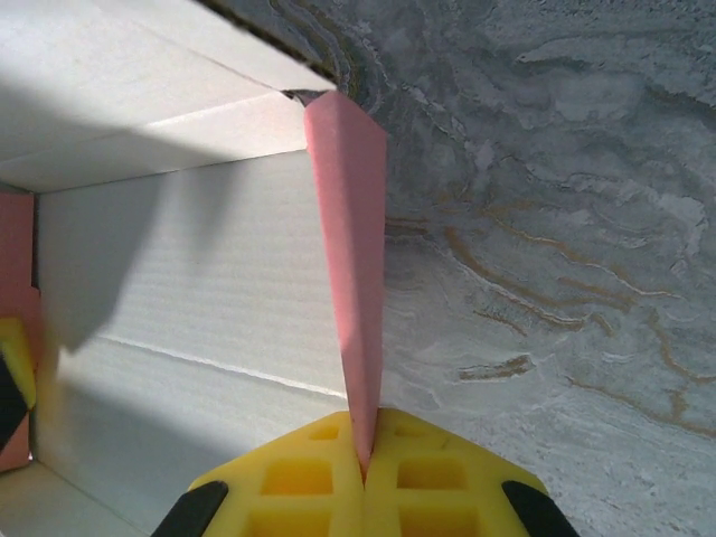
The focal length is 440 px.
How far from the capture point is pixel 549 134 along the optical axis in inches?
5.51

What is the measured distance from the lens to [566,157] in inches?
5.45

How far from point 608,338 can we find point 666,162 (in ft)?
0.183

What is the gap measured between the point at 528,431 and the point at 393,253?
0.244 feet

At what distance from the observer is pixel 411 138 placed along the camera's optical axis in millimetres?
154

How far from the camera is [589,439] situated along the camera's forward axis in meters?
0.137

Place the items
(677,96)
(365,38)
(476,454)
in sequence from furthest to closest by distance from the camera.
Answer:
(365,38) > (677,96) > (476,454)

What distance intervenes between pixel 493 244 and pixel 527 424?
0.060m

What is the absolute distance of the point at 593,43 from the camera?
0.136 metres

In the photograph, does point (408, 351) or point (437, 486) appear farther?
point (408, 351)

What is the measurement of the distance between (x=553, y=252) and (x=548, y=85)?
5.4 cm

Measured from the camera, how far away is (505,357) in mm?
145

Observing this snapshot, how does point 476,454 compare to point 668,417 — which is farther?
point 668,417

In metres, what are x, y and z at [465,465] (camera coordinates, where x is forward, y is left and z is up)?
(0.068, -0.017, -0.031)

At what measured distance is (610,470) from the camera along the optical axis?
135 millimetres

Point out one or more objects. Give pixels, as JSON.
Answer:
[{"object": "white inner panel", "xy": [190, 257]}]

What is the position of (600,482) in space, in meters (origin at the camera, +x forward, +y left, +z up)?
(0.136, -0.076, -0.067)

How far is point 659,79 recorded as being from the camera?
0.131m
